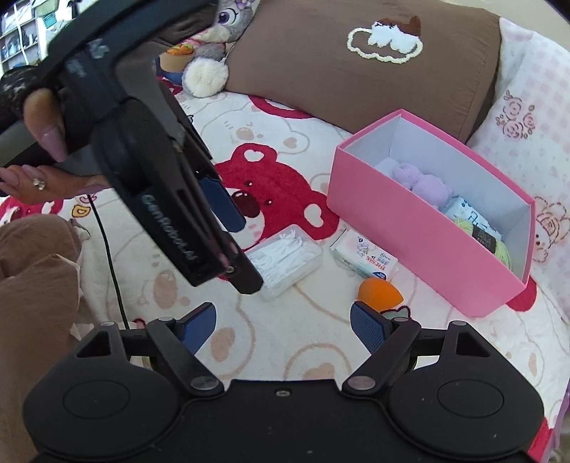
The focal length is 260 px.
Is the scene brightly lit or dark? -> Brightly lit
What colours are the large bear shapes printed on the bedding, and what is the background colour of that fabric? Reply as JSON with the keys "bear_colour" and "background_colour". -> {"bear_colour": "red", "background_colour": "white"}
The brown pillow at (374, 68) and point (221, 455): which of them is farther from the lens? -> That's the brown pillow at (374, 68).
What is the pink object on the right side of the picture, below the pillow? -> An open pink box
